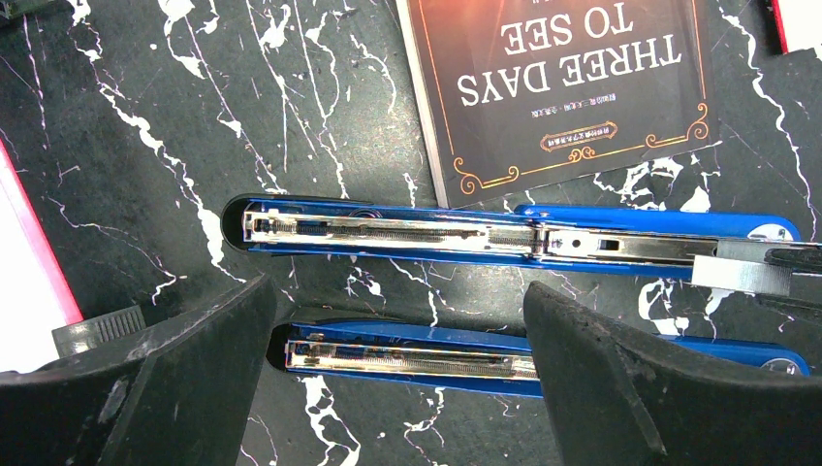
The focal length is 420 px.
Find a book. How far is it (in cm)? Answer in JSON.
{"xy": [563, 89], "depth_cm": 19.6}
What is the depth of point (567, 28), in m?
0.193
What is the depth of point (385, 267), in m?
0.214
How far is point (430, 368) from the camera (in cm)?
19.7
